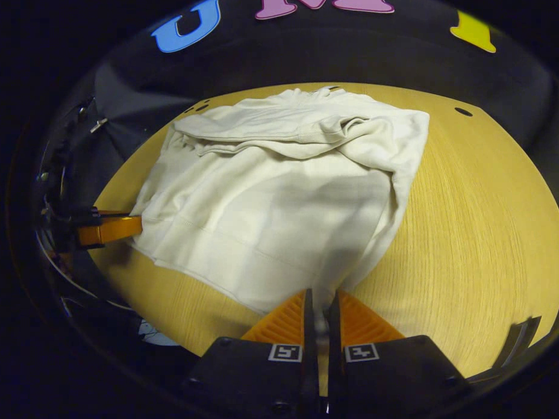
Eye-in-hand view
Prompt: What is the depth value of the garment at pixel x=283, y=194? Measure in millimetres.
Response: 216 millimetres

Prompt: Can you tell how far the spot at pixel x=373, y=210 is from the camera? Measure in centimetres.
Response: 16.9 centimetres

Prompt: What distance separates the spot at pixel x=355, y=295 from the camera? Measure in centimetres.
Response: 13.2 centimetres

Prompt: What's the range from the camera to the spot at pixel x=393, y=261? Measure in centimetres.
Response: 13.9 centimetres

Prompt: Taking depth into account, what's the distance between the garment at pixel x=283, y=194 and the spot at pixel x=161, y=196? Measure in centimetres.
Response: 19.6 centimetres

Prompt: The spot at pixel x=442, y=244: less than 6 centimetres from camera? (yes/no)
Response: no

